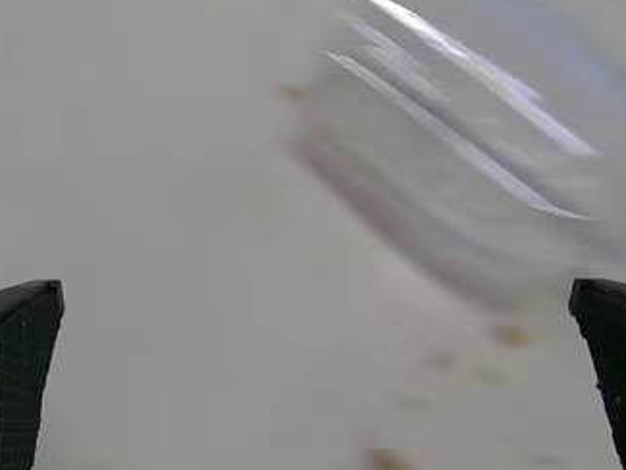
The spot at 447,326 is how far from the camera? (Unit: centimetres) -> About 23.0 cm.
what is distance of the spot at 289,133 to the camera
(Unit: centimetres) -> About 25.4 cm.
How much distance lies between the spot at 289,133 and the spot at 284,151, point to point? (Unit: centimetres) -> About 0.8 cm.
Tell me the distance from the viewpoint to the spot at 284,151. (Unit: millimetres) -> About 248 mm.
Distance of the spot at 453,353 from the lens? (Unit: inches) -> About 8.8 in.
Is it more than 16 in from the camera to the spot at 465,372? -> No.
